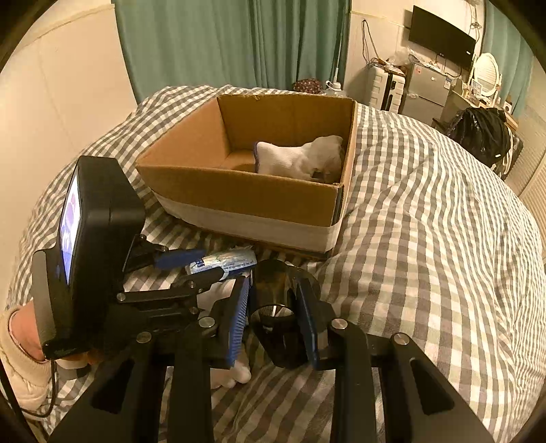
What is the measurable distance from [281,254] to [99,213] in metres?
0.195

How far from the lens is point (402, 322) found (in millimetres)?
100

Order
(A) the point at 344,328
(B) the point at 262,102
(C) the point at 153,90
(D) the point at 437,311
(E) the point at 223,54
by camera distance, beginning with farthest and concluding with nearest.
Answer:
(E) the point at 223,54
(C) the point at 153,90
(B) the point at 262,102
(D) the point at 437,311
(A) the point at 344,328

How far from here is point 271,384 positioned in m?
0.122

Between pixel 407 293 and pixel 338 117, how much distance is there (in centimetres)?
23.7

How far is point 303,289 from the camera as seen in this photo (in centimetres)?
9.9

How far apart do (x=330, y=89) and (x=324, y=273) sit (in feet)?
5.299

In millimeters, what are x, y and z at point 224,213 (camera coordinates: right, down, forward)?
(-45, -15, 194)

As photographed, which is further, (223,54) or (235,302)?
(223,54)

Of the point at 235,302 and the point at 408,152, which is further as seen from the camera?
the point at 408,152

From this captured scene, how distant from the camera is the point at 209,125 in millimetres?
291

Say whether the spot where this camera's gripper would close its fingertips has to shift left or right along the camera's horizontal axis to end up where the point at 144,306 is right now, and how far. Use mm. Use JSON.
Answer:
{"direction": "left", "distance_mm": 90}

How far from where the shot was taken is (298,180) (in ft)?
0.453

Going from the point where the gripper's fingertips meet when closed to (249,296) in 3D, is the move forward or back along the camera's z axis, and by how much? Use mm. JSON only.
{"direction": "back", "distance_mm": 19}

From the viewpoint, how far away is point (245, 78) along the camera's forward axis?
1647 mm

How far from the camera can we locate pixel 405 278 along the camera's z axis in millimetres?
130

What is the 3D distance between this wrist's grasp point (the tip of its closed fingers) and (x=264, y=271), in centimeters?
1.3

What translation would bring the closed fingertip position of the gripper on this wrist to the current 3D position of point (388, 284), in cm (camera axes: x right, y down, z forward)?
(8.2, 0.3, 0.2)

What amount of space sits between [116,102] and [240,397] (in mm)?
916

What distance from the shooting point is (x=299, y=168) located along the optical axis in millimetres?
251

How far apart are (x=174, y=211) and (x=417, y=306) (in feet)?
0.839

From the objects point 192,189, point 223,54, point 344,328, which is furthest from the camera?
point 223,54

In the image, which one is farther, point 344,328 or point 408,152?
point 408,152

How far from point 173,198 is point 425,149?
14.57 inches

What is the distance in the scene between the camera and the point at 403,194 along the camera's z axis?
23.0 centimetres

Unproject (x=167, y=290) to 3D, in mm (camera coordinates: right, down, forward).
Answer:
(-80, 47, 143)

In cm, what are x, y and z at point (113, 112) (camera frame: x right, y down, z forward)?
(-58.8, -43.4, 52.2)
